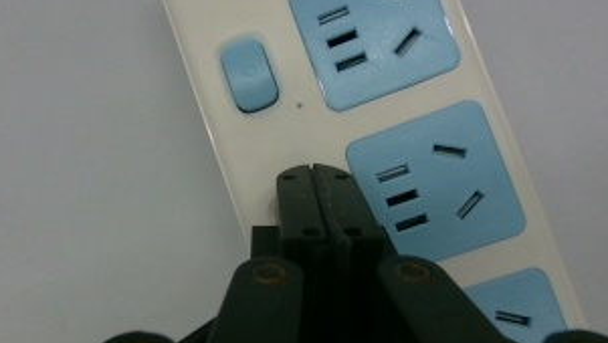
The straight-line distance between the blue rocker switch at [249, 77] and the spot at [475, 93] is 6 cm.
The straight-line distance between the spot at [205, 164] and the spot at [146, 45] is 5 cm.
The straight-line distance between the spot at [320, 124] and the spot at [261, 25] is 3 cm.
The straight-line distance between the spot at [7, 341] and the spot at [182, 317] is 7 cm.
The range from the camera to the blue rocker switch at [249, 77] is 11 cm.
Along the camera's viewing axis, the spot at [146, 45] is 15 cm out.
